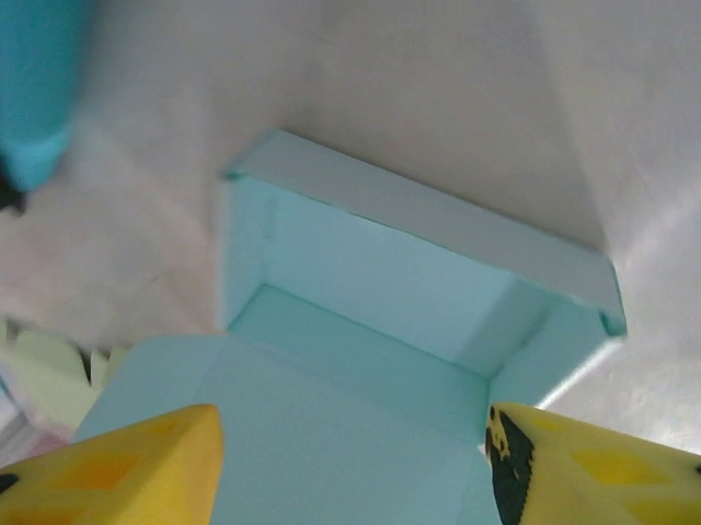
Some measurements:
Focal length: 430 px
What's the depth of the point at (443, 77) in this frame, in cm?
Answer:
Looks like 15.1 cm.
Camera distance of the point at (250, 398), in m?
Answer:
Roughly 0.212 m.
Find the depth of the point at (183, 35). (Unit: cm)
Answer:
Looks like 17.5 cm.
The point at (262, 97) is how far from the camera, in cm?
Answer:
Roughly 18.0 cm.
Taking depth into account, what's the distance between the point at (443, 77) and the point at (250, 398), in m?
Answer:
Around 0.167 m.
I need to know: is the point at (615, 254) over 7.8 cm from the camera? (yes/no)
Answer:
Yes
